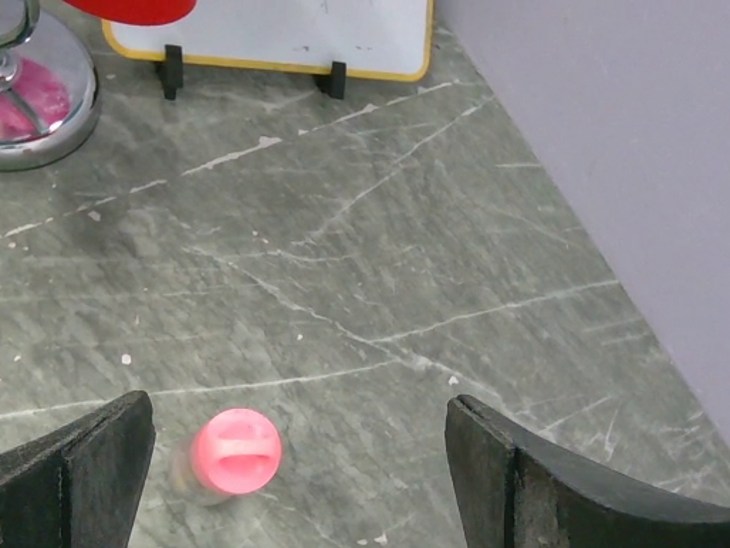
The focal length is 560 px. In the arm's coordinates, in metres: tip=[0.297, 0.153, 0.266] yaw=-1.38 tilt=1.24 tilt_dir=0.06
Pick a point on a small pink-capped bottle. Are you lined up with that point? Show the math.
Small pink-capped bottle: pixel (232, 457)
Going straight down, the gripper lands at: (220, 455)
Error right in the image ≈ 0.006 m
Error up in the image ≈ 0.000 m
Image right, in the arm's axes = (cos(yaw), sin(yaw)) = (cos(-1.38), sin(-1.38)) = (0.190, -0.982)
Image up, in the arm's axes = (-sin(yaw), cos(yaw)) = (0.982, 0.190)
Move = error right * image right + error up * image up = 0.006 * (0.190, -0.982) + 0.000 * (0.982, 0.190) = (0.001, -0.006) m
New position = tip + move = (0.297, 0.153) + (0.001, -0.006) = (0.298, 0.147) m
Length of the move = sqrt(0.001^2 + (-0.006)^2) = 0.006 m
Lined up (within 0.02 m)? 0.006 < 0.02, so yes
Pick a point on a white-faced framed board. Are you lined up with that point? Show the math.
White-faced framed board: pixel (298, 36)
Going straight down, the gripper lands at: (220, 455)
Error right in the image ≈ 0.063 m
Error up in the image ≈ 0.372 m
Image right, in the arm's axes = (cos(yaw), sin(yaw)) = (cos(-1.38), sin(-1.38)) = (0.190, -0.982)
Image up, in the arm's axes = (-sin(yaw), cos(yaw)) = (0.982, 0.190)
Move = error right * image right + error up * image up = 0.063 * (0.190, -0.982) + 0.372 * (0.982, 0.190) = (0.377, 0.009) m
New position = tip + move = (0.297, 0.153) + (0.377, 0.009) = (0.674, 0.162) m
Length of the move = sqrt(0.377^2 + 0.009^2) = 0.377 m
Lined up (within 0.02 m)? 0.377 >= 0.02, so no
